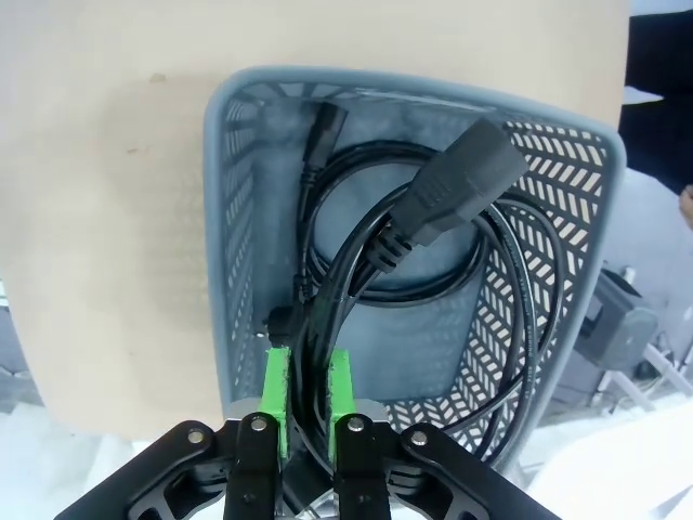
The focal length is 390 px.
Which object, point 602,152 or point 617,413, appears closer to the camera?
point 602,152

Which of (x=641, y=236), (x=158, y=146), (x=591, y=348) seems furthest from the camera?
(x=641, y=236)

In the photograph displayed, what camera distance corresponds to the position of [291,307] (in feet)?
1.029

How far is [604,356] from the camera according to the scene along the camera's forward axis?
1.129m

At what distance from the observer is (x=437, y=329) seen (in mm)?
360

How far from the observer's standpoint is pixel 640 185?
4.230 feet

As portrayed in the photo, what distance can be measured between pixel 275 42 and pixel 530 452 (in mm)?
1909

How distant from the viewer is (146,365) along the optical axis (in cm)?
33.9

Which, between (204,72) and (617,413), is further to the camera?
(617,413)

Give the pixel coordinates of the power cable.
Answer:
(454, 185)

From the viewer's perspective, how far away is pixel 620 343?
1.113 m

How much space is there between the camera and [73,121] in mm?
242

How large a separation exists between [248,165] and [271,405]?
18.5 cm

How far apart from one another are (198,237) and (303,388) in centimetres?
20.0

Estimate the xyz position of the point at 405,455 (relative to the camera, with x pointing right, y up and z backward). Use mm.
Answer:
(15, -48, -94)

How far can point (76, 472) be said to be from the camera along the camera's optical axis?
3.596 feet

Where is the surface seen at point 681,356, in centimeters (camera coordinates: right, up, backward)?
(214.7, -55.9, -182.2)

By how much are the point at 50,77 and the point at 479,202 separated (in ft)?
1.064
